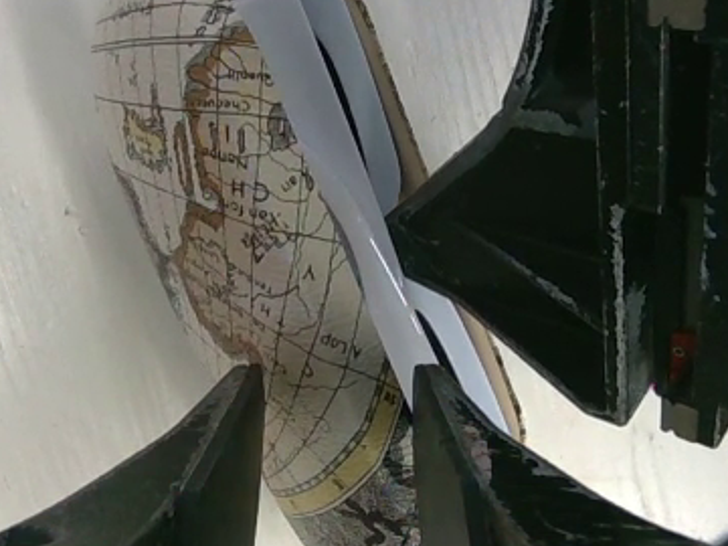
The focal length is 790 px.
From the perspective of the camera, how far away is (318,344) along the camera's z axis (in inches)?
5.39

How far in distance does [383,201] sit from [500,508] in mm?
122

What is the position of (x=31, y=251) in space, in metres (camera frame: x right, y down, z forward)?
(-0.081, -0.005, 0.190)

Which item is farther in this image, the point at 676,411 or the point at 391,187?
the point at 391,187

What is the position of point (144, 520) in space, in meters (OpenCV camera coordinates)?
(-0.022, 0.025, 0.078)

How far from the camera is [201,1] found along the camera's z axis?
12.5 centimetres

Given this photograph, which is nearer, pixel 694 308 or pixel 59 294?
pixel 694 308

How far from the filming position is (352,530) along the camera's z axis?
0.149m

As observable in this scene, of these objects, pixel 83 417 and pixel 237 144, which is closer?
pixel 237 144

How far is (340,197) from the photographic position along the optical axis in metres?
0.177

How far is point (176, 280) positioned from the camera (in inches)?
5.81

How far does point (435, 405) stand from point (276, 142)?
49 mm

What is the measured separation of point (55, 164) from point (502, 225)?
10.8cm

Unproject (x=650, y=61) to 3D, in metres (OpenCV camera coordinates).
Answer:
(0.037, -0.027, 0.102)

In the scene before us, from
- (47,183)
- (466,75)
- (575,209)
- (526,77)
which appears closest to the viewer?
(526,77)

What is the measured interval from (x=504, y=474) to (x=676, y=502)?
21.5cm

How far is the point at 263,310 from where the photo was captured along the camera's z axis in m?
0.136

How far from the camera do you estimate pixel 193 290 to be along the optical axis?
0.144m

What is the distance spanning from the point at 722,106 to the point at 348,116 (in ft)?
0.339

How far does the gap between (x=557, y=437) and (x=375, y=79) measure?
0.432 ft

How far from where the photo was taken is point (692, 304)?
126 mm

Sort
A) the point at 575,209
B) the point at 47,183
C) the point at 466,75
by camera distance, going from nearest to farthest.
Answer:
the point at 575,209 < the point at 47,183 < the point at 466,75

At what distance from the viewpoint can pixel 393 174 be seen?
0.198 metres
